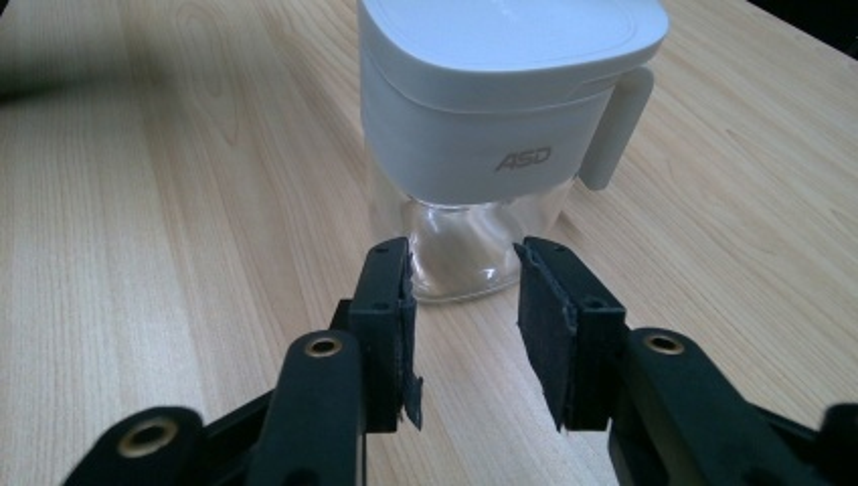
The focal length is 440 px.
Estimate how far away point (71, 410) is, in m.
0.157
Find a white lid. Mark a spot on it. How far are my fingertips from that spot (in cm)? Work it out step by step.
Where the fingertips would meet: pixel (462, 276), depth ≈ 11.2 cm
White lid: pixel (484, 55), depth ≈ 10.8 cm
Ahead = object depth - fingertip depth = 10.8 - 11.2 = -0.4 cm
Right of the fingertips ≈ 0.5 cm
Down from the fingertips ≈ -5.5 cm
Total distance = sqrt(ahead^2 + right^2 + down^2) = sqrt((-0.4)^2 + 0.5^2 + (-5.5)^2) = 5.5 cm
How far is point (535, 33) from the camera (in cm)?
11.6
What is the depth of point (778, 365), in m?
0.188
